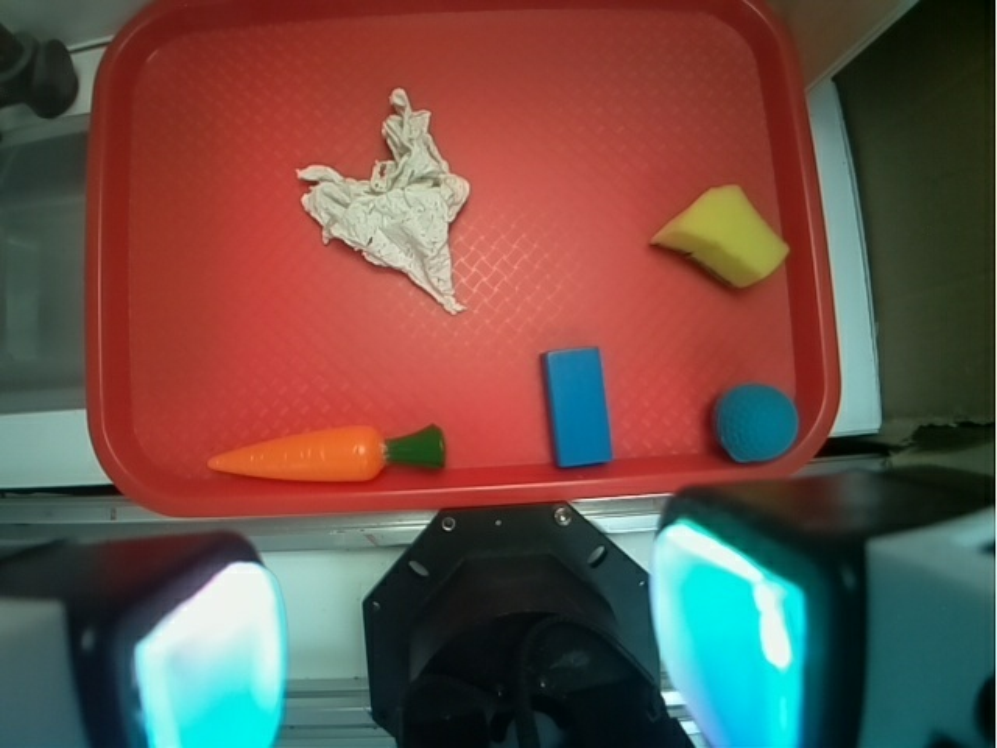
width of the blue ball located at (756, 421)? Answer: 1.7 inches
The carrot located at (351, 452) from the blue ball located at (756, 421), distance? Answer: 8.3 inches
